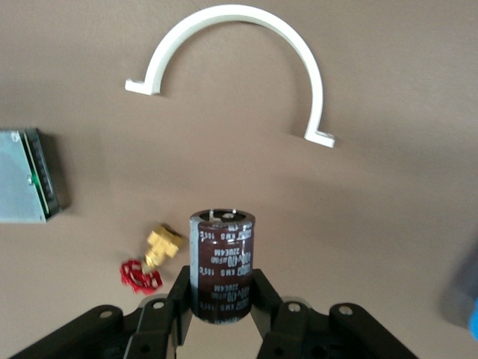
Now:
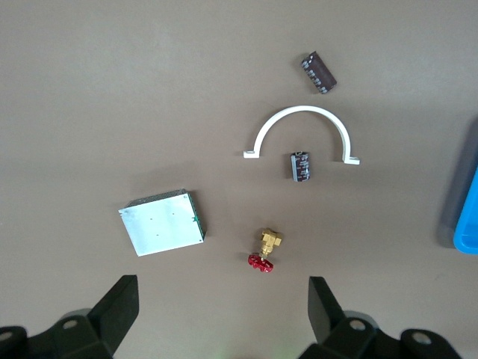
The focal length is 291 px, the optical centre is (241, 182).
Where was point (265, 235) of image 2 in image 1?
[153, 235]
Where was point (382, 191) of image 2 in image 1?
[366, 206]
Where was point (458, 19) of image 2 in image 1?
out of view
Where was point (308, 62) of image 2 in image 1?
out of view
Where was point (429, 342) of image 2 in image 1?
on the gripper
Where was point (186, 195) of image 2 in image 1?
[17, 136]
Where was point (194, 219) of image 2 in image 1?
[32, 180]
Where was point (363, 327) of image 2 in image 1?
on the gripper
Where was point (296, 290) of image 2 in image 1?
[199, 328]
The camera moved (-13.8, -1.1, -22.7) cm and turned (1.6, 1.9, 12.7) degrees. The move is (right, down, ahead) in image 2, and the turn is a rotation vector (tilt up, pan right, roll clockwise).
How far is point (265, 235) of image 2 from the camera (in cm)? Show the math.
Same point in image 1: (153, 235)
Lens distortion: small
Without the rotation = (153, 235) rotated by (-1.6, -1.9, -12.7) degrees = (157, 263)
Shift in x = 157 - 265 = -108 px
Pixels from centre = 157 - 241 = -84 px
Depth = (focal length * move right - pixels from centre * move ahead) / shift = (291 * (-13.8) - (-84) * (-22.7)) / (-108) = (-4015.8 - 1906.8) / (-108) = -5922.6 / (-108) = 54.8 cm
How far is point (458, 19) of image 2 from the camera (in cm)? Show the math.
Same point in image 1: out of view, so can't triangulate
Estimated depth ≈ 44.8 cm
